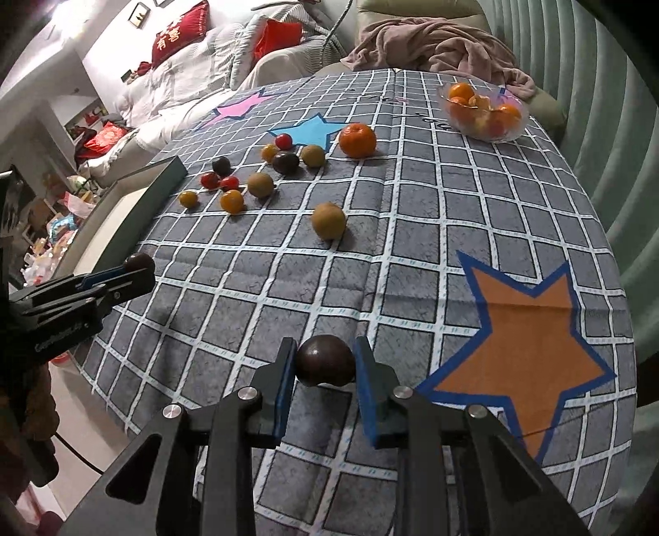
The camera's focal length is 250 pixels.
Operator: Compare the point at (401,243) with the point at (285,231): which one is closer to the camera? Reply in plain English.
Robot: The point at (401,243), I think.
Operator: Where along the depth axis is the point at (485,393), counting from the camera, in millimeters? Reply in plain English.
Robot: The depth is 109 mm.
Operator: How far does the point at (401,243) sit from the point at (150,464), in millimeters? Reply in plain English.
Robot: It's about 181 mm.
Operator: Q: distance between the point at (285,231) and the point at (485,393), in millimeters? Reply in plain English.
Robot: About 184 mm, straight-line.
Operator: Work out whether the point at (504,115) or the point at (150,464) is the more distant one. Reply in plain English.
Robot: My answer is the point at (504,115).
Operator: What's the distance to the point at (393,257) from the camera position, in millimeters? Reply in plain English.
Robot: The depth is 166 mm.
Operator: Report the depth value at the point at (281,239). Measure in millimeters. Reply in plain English.
Robot: Estimated at 198 mm.
